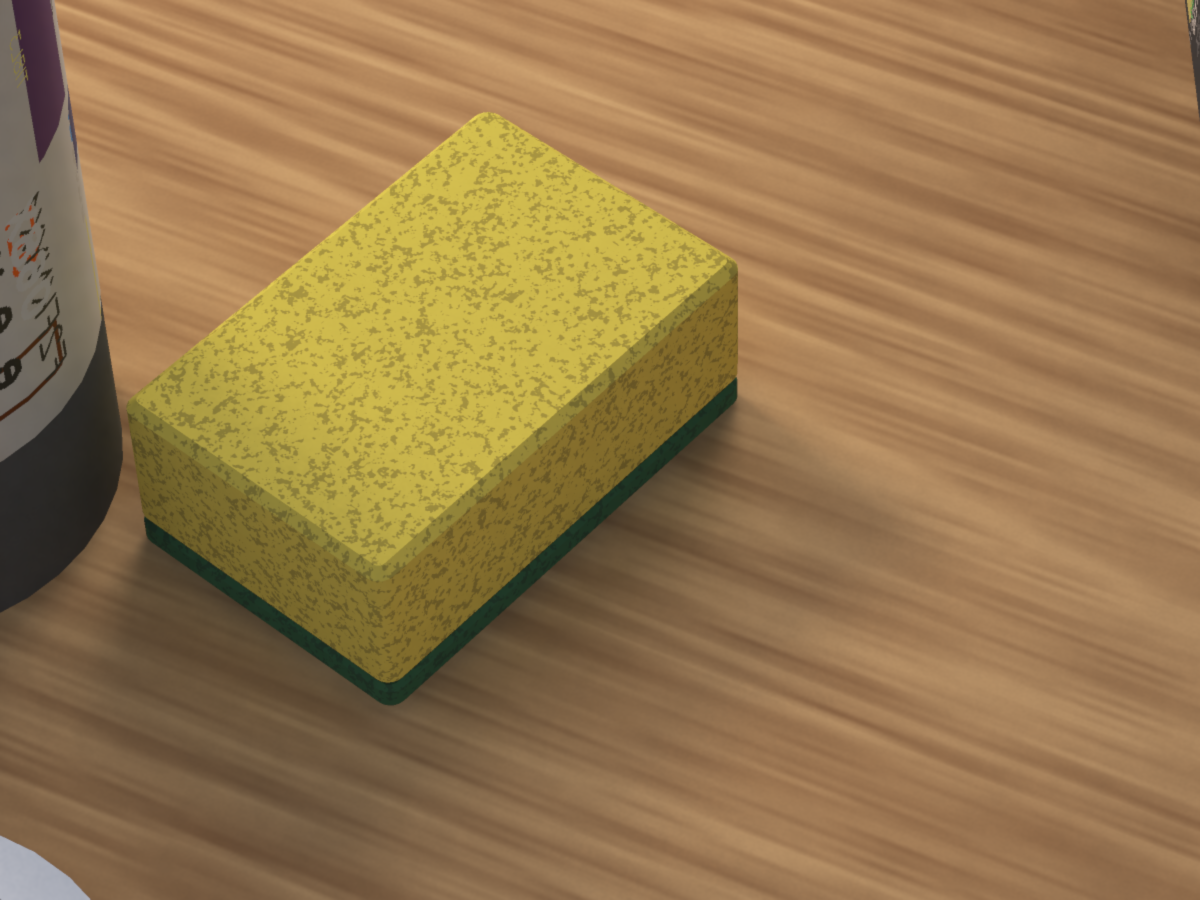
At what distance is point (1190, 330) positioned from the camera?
87.6 cm

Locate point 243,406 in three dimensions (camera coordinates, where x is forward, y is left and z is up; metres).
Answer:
(0.816, 0.065, 0.008)

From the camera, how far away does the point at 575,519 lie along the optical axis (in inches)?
32.95

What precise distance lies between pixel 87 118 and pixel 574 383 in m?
0.155

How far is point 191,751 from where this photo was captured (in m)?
0.815

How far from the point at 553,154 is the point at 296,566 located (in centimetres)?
10.2

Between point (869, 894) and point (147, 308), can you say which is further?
point (147, 308)

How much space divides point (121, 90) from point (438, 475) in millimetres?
161

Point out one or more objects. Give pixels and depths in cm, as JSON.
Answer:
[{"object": "sponge", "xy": [436, 404], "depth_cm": 81.5}]

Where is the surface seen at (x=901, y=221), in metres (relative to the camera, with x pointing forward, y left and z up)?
(0.897, -0.061, 0.046)

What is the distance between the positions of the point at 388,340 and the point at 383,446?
26 mm

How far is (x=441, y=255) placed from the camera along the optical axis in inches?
33.04

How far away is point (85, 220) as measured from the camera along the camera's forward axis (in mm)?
809

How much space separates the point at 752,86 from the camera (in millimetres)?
922

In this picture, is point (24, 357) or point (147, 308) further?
point (147, 308)

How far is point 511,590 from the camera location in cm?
83.1

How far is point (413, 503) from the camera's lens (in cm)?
80.0
